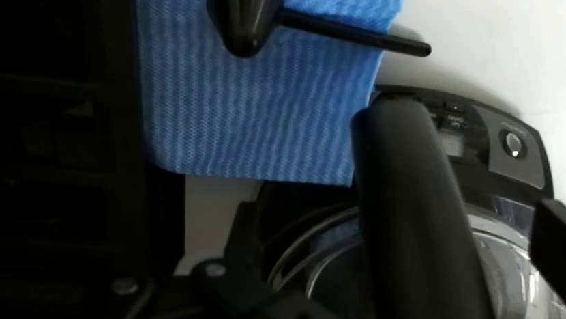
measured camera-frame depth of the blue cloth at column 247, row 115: 25.9 centimeters
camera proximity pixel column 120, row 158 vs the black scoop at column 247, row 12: The black scoop at column 247, row 12
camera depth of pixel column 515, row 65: 26.1 centimeters
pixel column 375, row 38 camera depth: 24.2 centimeters
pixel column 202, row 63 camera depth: 24.8 centimeters
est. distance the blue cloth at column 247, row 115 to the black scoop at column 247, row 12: 5.7 centimeters
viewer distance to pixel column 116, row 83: 24.2 centimeters
